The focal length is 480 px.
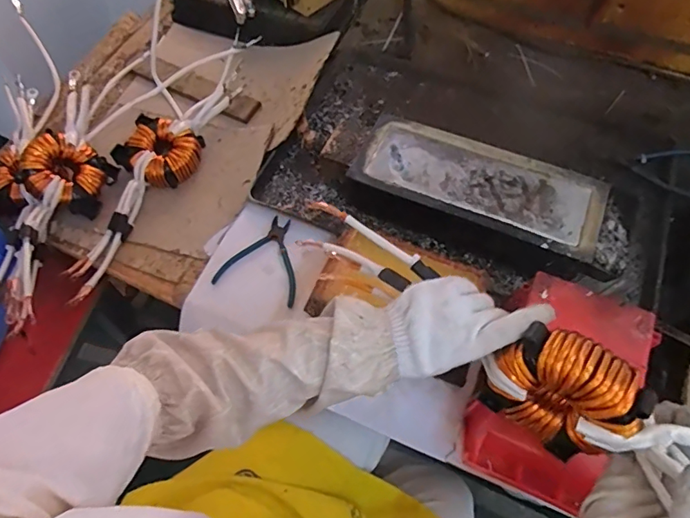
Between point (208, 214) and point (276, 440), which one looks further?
point (208, 214)

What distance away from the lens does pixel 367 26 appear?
1.016 meters

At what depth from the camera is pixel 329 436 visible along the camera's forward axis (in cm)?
64.0

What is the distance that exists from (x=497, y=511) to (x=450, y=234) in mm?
809

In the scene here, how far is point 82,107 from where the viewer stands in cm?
79.2

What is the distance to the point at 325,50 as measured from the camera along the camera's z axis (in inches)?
34.37

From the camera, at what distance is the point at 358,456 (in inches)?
26.07

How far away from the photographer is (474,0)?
1.032 m

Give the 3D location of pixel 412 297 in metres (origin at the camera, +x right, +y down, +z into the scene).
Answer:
(0.060, 0.035, 0.444)

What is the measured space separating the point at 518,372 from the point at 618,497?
0.116 meters

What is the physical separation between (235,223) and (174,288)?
138mm

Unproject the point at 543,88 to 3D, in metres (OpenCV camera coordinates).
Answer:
(0.356, -0.307, 0.898)

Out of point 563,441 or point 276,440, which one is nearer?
point 563,441

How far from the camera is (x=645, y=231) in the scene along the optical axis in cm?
73.4

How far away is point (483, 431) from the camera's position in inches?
20.94

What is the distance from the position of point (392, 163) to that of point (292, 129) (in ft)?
0.672

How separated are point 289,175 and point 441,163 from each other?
245 millimetres

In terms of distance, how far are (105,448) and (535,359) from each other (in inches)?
13.15

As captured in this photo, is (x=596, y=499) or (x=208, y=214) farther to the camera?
(x=208, y=214)

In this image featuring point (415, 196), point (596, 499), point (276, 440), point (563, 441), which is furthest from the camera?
point (415, 196)

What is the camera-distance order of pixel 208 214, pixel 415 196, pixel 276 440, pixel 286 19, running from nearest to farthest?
pixel 276 440
pixel 415 196
pixel 208 214
pixel 286 19

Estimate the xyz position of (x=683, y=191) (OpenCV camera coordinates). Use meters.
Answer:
(0.515, -0.104, 0.774)

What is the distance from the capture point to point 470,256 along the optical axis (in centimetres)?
72.2
